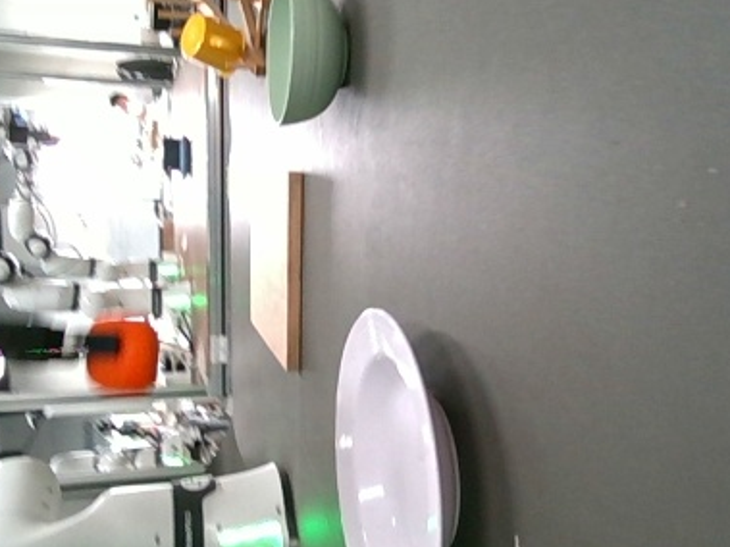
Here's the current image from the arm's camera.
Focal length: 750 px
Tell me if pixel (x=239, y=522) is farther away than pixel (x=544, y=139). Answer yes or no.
yes
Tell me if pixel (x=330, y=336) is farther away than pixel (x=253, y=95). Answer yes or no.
no
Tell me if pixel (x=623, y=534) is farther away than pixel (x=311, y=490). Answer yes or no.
no
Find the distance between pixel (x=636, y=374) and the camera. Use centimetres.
27.7
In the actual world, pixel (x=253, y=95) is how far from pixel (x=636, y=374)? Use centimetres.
105.5
